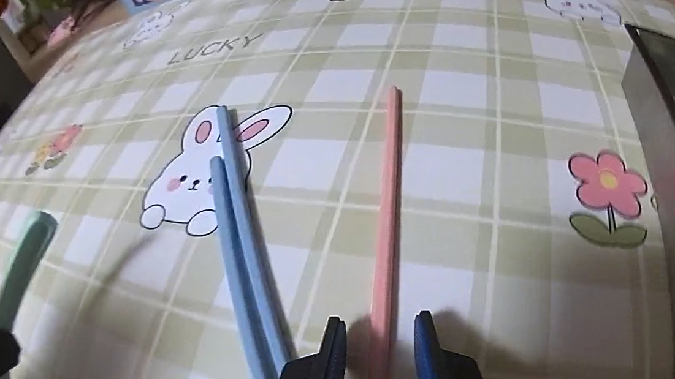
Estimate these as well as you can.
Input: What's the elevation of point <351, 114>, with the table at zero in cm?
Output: approx. 0.0 centimeters
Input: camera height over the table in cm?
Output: approx. 13.0 centimeters
